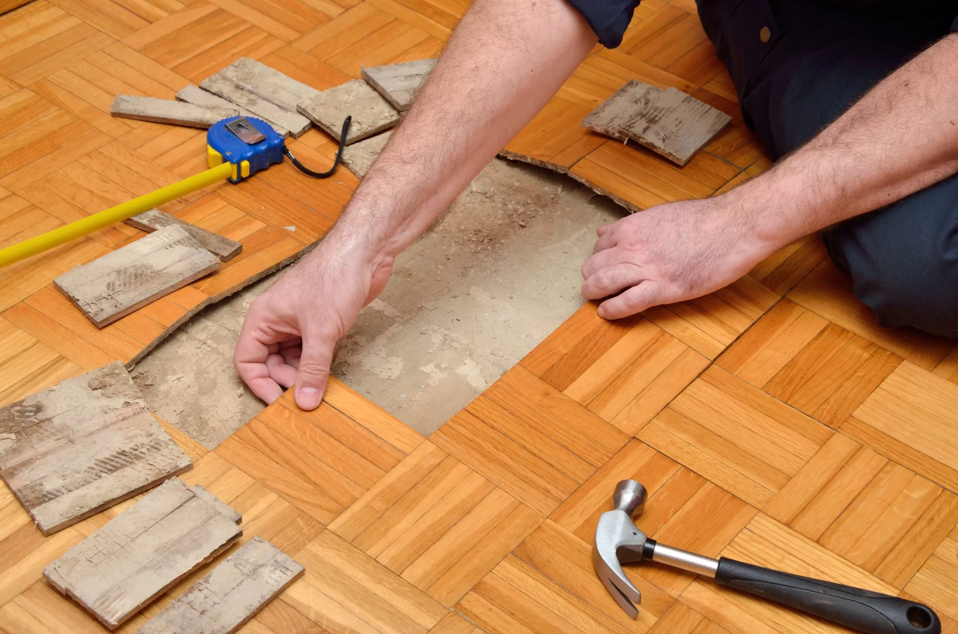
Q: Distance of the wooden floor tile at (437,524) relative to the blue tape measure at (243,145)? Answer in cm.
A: About 46.3 cm
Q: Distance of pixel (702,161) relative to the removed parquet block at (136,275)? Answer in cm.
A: About 57.0 cm
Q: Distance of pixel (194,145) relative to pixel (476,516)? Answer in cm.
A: About 52.7 cm
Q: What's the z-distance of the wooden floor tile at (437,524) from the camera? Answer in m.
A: About 1.117 m
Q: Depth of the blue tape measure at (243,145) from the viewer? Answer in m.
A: About 1.384 m
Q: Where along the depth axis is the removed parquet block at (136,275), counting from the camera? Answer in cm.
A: About 126.7 cm
